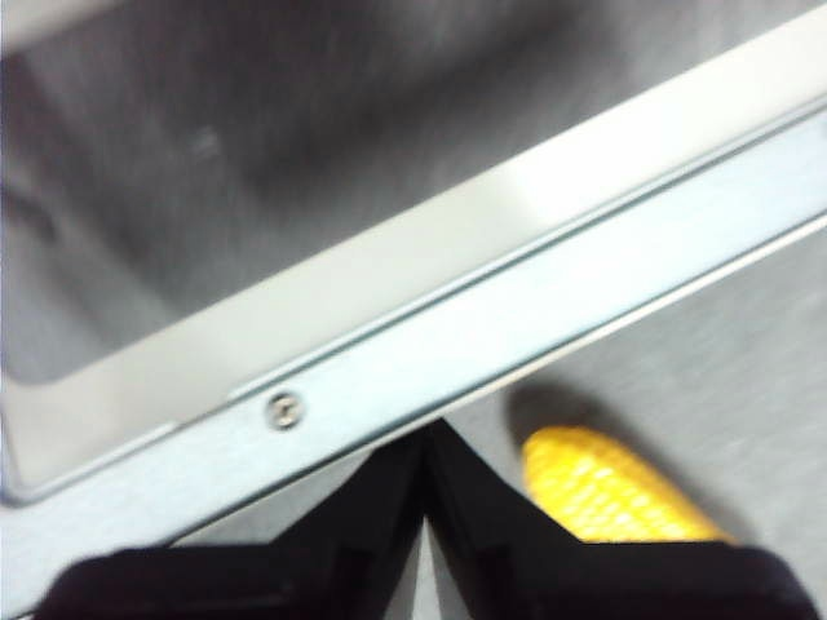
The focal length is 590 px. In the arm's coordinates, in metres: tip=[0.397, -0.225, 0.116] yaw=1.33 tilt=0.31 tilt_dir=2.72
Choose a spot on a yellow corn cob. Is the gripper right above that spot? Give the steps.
Yellow corn cob: pixel (589, 483)
Going straight down, the gripper lands at: (411, 374)
Offset right in the picture ≈ 0.059 m
Offset up in the picture ≈ -0.033 m
Picture right, in the arm's axes = (cos(yaw), sin(yaw)) = (cos(1.33), sin(1.33)) = (0.238, 0.971)
Picture up, in the arm's axes = (-sin(yaw), cos(yaw)) = (-0.971, 0.238)
Move = offset right × picture right + offset up × picture up = 0.059 × (0.238, 0.971) + (-0.033) × (-0.971, 0.238) = (0.046, 0.049) m
Goal = tip + move = (0.397, -0.225) + (0.046, 0.049) = (0.443, -0.176) m
Distance to move = √(0.046² + 0.049²) = 0.067 m
Lined up (within 0.02 m)? 0.067 ≥ 0.02, so no
